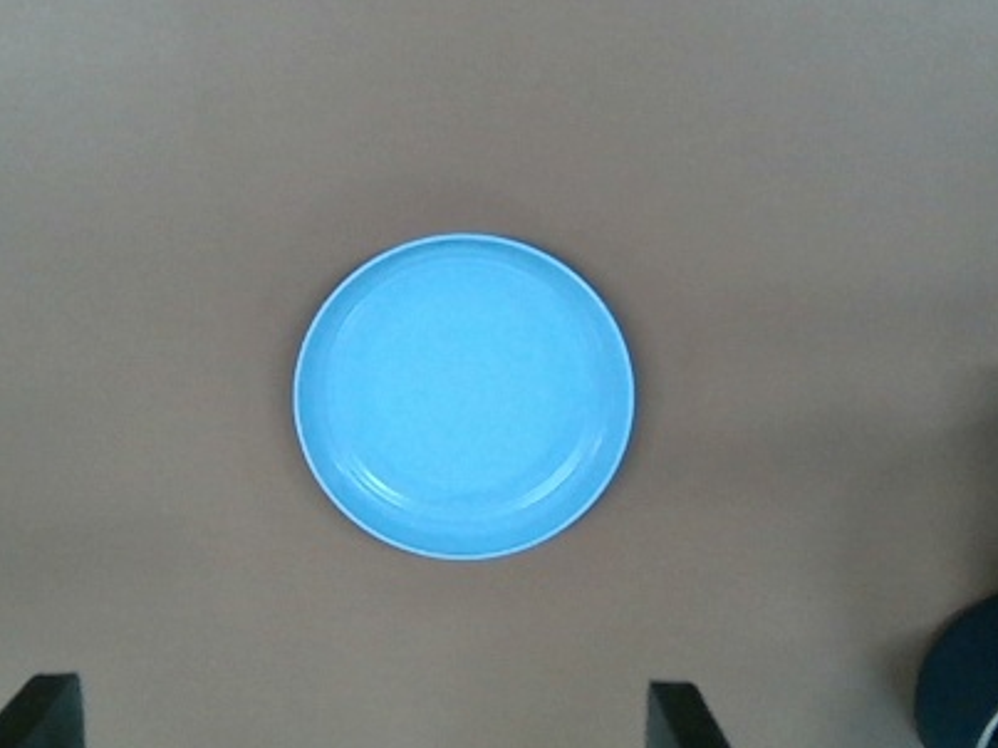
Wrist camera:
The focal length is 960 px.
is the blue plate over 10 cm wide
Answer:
yes
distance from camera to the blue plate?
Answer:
56.9 cm
